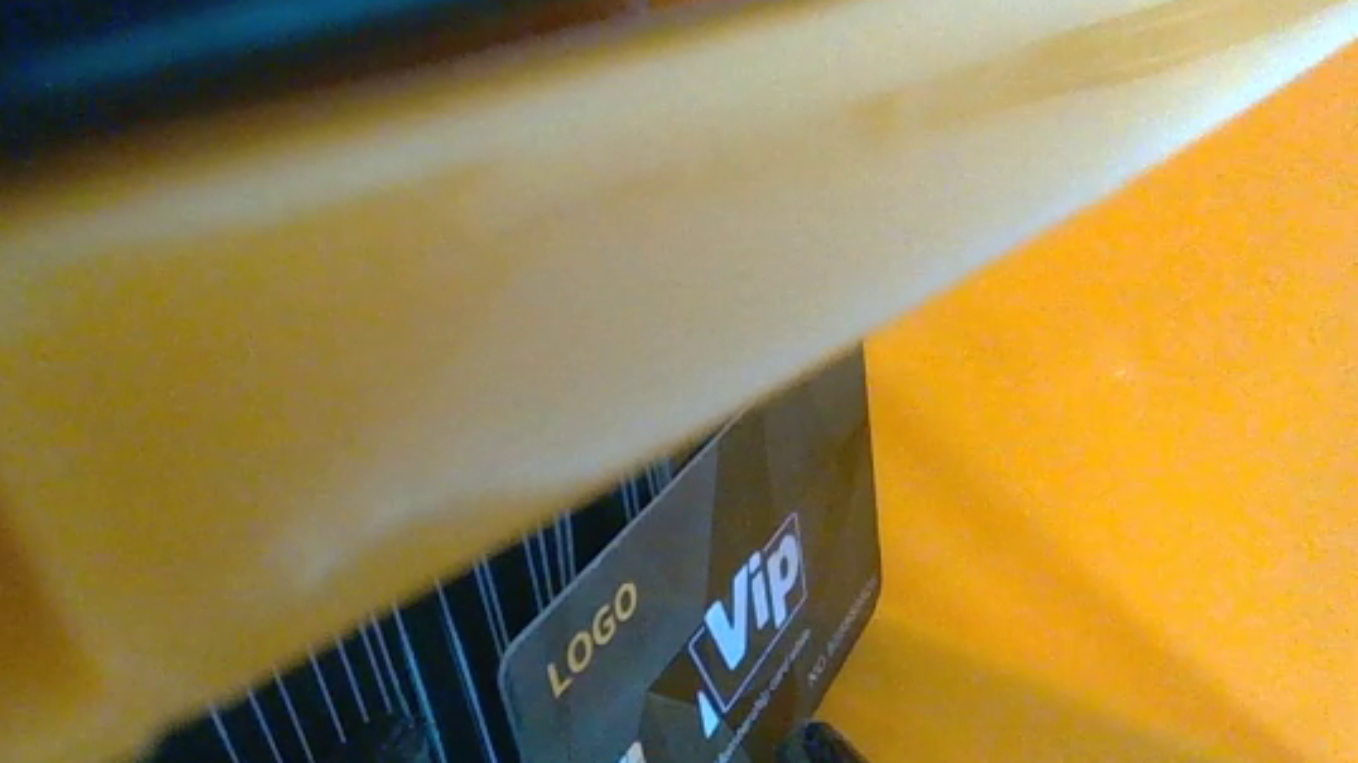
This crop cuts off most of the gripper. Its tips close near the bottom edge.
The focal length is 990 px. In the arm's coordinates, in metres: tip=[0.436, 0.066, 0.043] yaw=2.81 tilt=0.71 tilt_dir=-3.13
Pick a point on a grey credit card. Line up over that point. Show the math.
Grey credit card: at (660, 685)
Where the gripper would land: (543, 707)
Offset right in the image ≈ 0.019 m
Offset up in the image ≈ -0.005 m, ignoring height (the point only appears above the landing spot because of the viewpoint)
Image right, in the arm's axes = (cos(yaw), sin(yaw)) = (cos(2.81), sin(2.81)) = (-0.946, 0.326)
Image up, in the arm's axes = (-sin(yaw), cos(yaw)) = (-0.326, -0.946)
Move = offset right × image right + offset up × image up = 0.019 × (-0.946, 0.326) + (-0.005) × (-0.326, -0.946) = (-0.016, 0.011) m
Goal = tip + move = (0.436, 0.066) + (-0.016, 0.011) = (0.420, 0.077) m
Length of the move = √((-0.016)² + 0.011²) = 0.019 m
Lined up before the move (within 0.02 m)? 0.019 < 0.02, so yes
